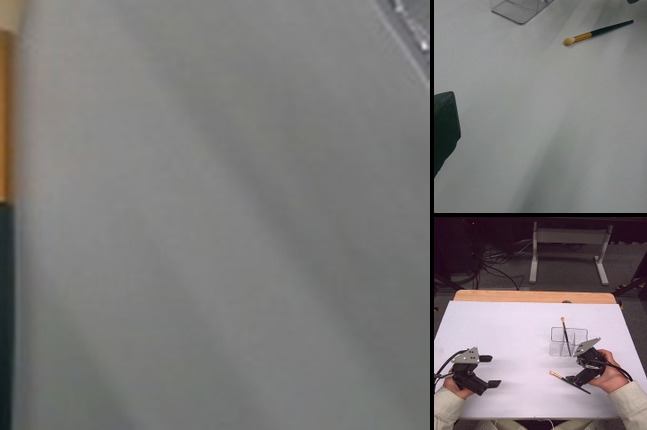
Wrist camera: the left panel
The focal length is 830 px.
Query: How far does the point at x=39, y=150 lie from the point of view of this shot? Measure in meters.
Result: 0.157m from the camera.
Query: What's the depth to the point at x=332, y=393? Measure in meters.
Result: Around 0.155m.
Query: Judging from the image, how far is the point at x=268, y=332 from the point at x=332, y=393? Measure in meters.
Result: That's roughly 0.015m.
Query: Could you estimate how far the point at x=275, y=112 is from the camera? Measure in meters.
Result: About 0.165m.
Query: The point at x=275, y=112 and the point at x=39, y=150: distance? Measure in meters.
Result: 0.047m
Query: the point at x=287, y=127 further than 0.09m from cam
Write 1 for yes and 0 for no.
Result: 1
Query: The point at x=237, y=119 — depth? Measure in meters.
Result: It's about 0.164m away.
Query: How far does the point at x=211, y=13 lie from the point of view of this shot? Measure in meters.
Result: The camera is 0.168m from the point at x=211, y=13.
